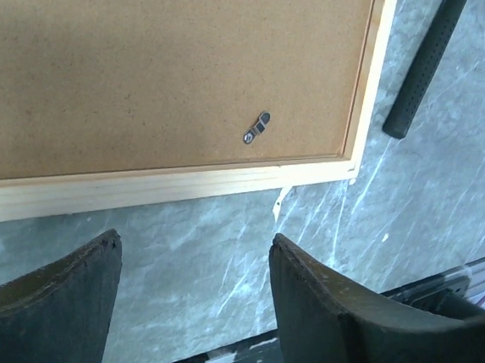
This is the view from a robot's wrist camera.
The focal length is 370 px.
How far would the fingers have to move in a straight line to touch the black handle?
26.6 cm
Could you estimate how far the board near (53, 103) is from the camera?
15.3 cm
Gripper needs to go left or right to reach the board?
left
